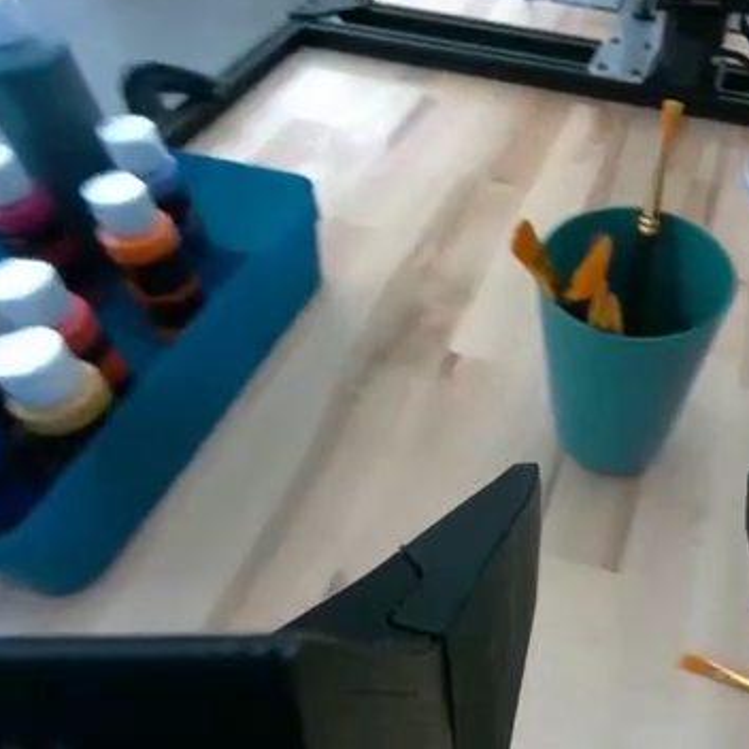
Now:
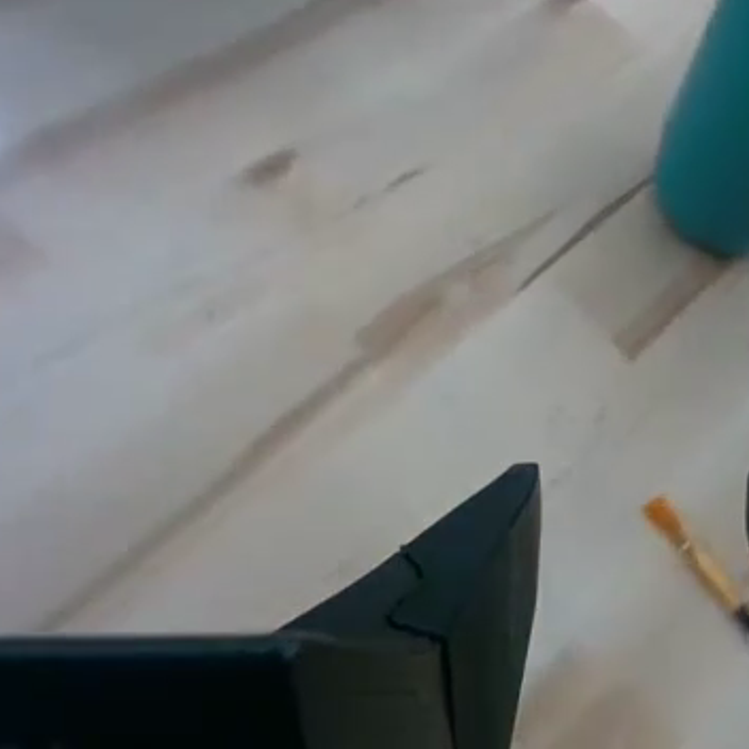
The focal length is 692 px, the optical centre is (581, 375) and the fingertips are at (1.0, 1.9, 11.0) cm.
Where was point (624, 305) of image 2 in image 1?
[594, 542]
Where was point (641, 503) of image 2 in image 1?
[675, 662]
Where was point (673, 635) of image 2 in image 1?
[732, 731]
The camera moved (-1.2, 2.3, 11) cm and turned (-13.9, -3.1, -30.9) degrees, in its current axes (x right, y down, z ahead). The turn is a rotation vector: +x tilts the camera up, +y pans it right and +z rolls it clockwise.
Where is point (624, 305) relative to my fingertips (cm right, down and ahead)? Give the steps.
In image 1: (594, 542)
Lens distortion: small
With the camera's turn undone = (594, 542) rotated by (13.9, 3.1, 30.9) degrees = (587, 372)
Disparity in y = 372 - 305 = 67 px
Pixels from centre = 372 - 375 = -3 px
Depth = (focal length * move down - pixels from centre * move ahead) / disparity = (692 * 2.3 - (-3) * 11) / 67 = (1591.6 - (-33)) / 67 = 1624.6 / 67 = 24.2 cm
Right of the camera = (x - centre x) * depth / focal length = (624 - 581) * 24.2 / 692 = 1.5 cm
Down from the camera = (y - centre y) * depth / focal length = (305 - 375) * 24.2 / 692 = -2.4 cm
Offset = (right, down, depth) - fingertips = (1.5, -2.4, 24.2) - (1.0, 1.9, 11.0) = (0.5, -4.3, 13.2) cm
Would the fingertips close on that exact spot? no
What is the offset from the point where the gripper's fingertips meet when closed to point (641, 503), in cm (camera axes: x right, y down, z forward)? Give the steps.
In image 1: (675, 662)
Lens distortion: small
With the camera's turn undone = (675, 662) rotated by (13.9, 3.1, 30.9) degrees = (596, 504)
Disparity in x = 596 - 641 = -45 px
Pixels from centre = 596 - 581 = 15 px
Depth = (focal length * move right - pixels from centre * move ahead) / disparity = (692 * (-1.2) - 15 * 11) / (-45) = (-830.4 - 165) / (-45) = -995.4 / (-45) = 22.1 cm
Right of the camera = (x - centre x) * depth / focal length = (641 - 581) * 22.1 / 692 = 1.9 cm
Down from the camera = (y - centre y) * depth / focal length = (503 - 375) * 22.1 / 692 = 4.1 cm
Offset = (right, down, depth) - fingertips = (1.9, 4.1, 22.1) - (1.0, 1.9, 11.0) = (0.9, 2.2, 11.1) cm
Would the fingertips close on that exact spot? no
